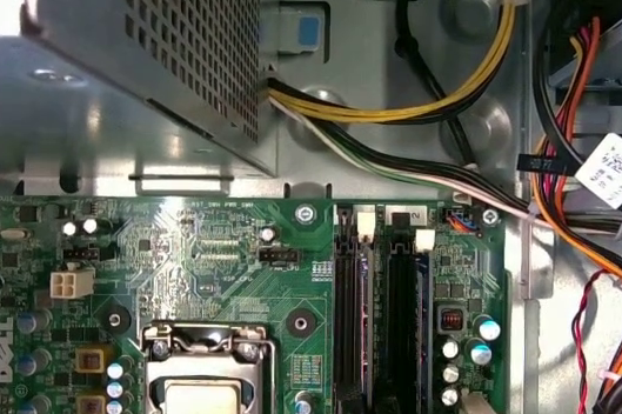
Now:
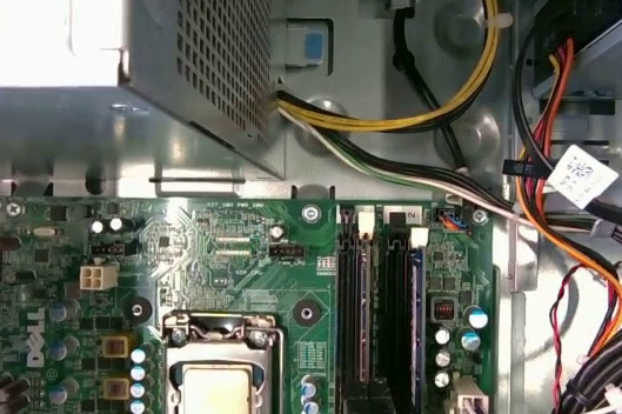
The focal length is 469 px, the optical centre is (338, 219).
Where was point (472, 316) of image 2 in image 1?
[482, 327]
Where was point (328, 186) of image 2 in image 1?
[324, 184]
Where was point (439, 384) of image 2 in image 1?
[446, 401]
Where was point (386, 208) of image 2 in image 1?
[388, 208]
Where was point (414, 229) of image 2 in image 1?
[419, 231]
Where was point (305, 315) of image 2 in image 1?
[299, 326]
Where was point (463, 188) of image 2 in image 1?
[473, 186]
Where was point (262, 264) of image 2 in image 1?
[252, 269]
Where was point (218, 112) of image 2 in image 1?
[189, 92]
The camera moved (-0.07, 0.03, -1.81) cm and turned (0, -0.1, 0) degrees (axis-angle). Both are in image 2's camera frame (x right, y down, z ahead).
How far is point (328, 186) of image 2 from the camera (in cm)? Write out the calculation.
Match in image 1: (324, 184)
Lens distortion: small
Corrected for the turn = (324, 184) rotated by (0, 0.1, 0) degrees = (325, 184)
Disparity in x = 325 − 328 = -3 px, too small to triangulate
Estimated depth ≈ 21.3 cm
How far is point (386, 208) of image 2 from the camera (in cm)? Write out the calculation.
Match in image 1: (388, 208)
Lens distortion: small
Corrected for the turn = (388, 208) rotated by (0, 0.1, 0) degrees = (389, 208)
Disparity in x = 389 − 386 = 3 px, too small to triangulate
Estimated depth ≈ 20.0 cm
